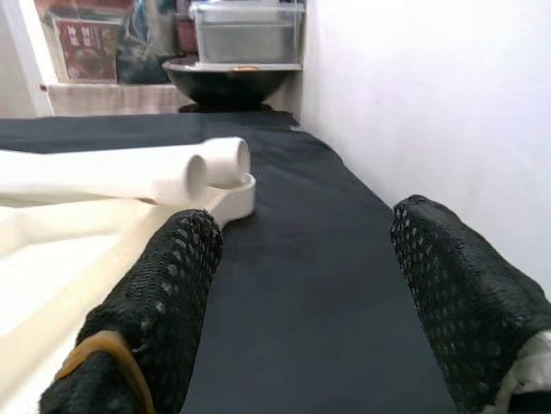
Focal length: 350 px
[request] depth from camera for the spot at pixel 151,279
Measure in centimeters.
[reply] 6.4 cm
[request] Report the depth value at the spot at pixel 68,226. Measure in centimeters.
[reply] 32.8 cm
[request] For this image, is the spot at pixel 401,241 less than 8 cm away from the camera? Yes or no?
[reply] no
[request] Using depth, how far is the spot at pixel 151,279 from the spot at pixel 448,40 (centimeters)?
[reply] 37.1 cm
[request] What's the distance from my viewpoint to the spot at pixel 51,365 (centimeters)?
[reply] 19.7 cm
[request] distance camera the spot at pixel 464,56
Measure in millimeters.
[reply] 313 mm
